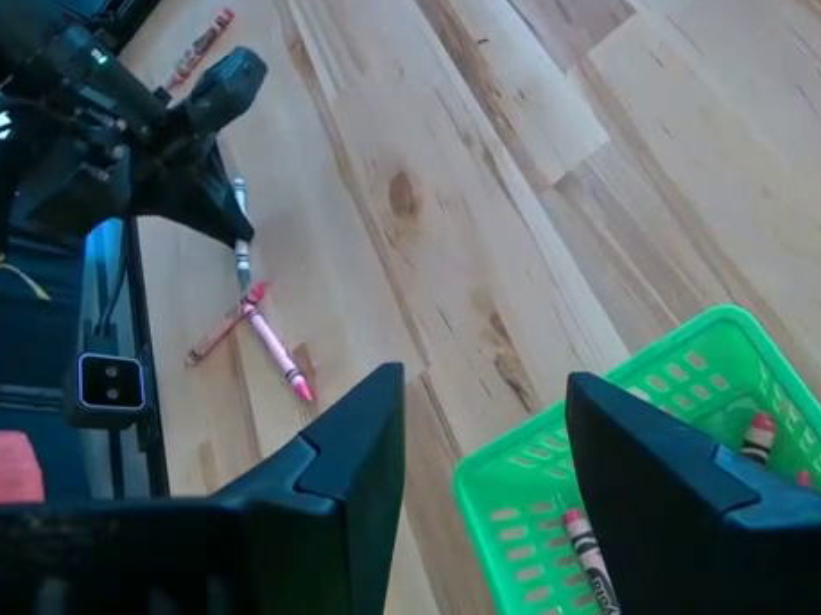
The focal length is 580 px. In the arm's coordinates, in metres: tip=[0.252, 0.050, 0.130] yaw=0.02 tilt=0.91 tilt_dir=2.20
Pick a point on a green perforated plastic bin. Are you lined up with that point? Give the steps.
Green perforated plastic bin: pixel (723, 416)
Spot straight below the gripper: (702, 447)
Offset right in the image ≈ 0.009 m
Offset up in the image ≈ 0.011 m
Image right, in the arm's axes = (cos(yaw), sin(yaw)) = (cos(0.02), sin(0.02)) = (1.000, 0.020)
Image up, in the arm's axes = (-sin(yaw), cos(yaw)) = (-0.020, 1.000)
Move = offset right × image right + offset up × image up = 0.009 × (1.000, 0.020) + 0.011 × (-0.020, 1.000) = (0.009, 0.011) m
Target = tip + move = (0.252, 0.050) + (0.009, 0.011) = (0.261, 0.061) m
Distance to move = √(0.009² + 0.011²) = 0.014 m
Lined up (within 0.02 m)? 0.014 < 0.02, so yes
